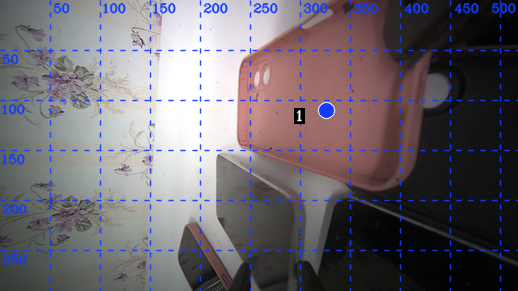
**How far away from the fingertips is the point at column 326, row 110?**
roughly 81 mm

